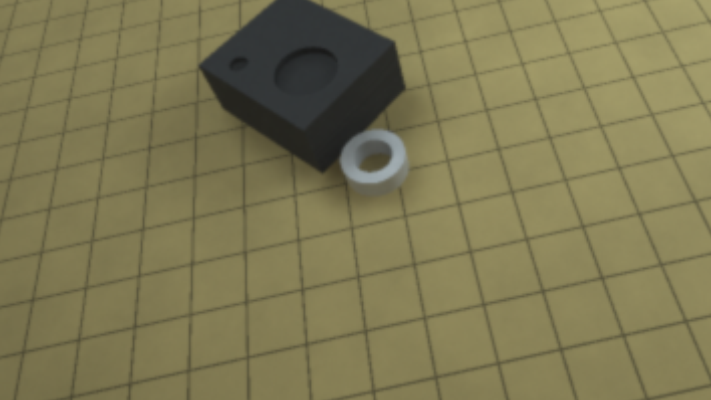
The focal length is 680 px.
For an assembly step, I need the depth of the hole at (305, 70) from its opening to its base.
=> About 0.3 inches.
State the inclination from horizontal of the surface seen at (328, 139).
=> About 90 deg.
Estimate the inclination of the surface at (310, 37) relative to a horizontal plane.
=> About 2 deg.
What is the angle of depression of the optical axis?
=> About 56 deg.
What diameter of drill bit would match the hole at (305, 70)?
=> About 2.1 inches.
